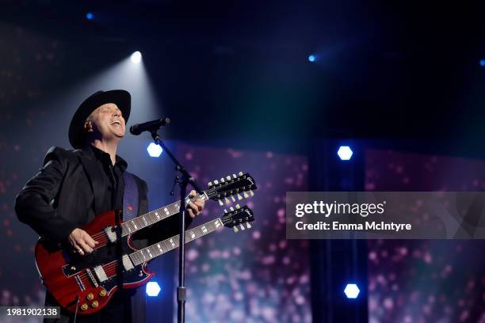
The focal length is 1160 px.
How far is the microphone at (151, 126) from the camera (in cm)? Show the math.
Edges: (129, 131), (169, 121)
Actual size across the line of sight ≈ 21.5 cm
Apparent size = √((169 - 129)² + (131 - 121)²) = 41 px
Distance = focal length · actual size / apparent size = 1160 · 21.5 / 41 = 608.3 cm
